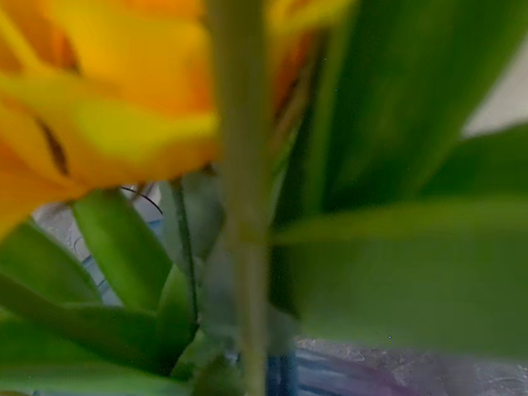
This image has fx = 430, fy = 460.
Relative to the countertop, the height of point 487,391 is 0 mm.
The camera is 302 mm above the countertop.
